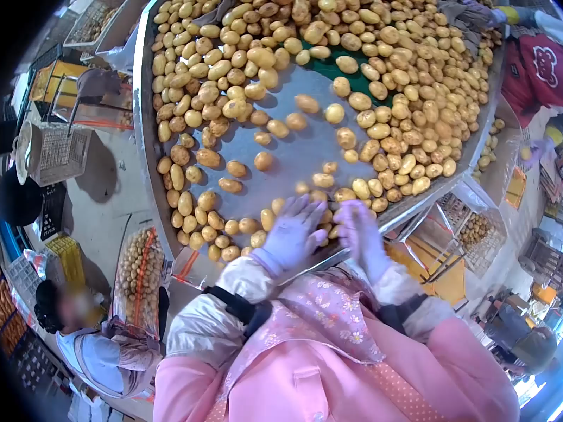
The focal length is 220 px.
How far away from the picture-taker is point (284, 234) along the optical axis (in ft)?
1.374

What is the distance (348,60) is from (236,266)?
481 mm

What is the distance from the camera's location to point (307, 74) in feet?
1.411

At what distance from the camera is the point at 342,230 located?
1.360ft

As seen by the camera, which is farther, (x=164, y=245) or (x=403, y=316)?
(x=164, y=245)

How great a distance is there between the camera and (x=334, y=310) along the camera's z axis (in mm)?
284

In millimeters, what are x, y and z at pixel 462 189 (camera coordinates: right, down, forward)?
(620, -85, 551)

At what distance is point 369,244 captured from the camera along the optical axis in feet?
1.202

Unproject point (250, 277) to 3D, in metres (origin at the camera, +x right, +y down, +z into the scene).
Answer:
(-0.054, 0.112, 0.356)

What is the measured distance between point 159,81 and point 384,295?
0.685 m

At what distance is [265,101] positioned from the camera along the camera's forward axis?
0.449 metres

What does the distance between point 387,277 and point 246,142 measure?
1.360 ft

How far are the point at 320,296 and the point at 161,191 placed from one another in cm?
43.5

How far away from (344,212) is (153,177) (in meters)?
0.433

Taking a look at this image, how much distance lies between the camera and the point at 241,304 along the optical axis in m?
0.339

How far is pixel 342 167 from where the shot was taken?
514 millimetres

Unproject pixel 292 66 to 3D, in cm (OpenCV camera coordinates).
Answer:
(1.3, -33.5, 42.0)

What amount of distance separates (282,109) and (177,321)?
0.466 m

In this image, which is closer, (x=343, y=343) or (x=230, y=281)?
(x=343, y=343)

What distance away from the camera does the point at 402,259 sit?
118.7 cm

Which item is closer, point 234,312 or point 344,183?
point 234,312

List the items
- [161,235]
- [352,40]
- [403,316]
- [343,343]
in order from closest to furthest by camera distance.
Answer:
1. [343,343]
2. [403,316]
3. [352,40]
4. [161,235]

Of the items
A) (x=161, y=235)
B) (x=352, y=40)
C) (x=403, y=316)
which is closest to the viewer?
(x=403, y=316)
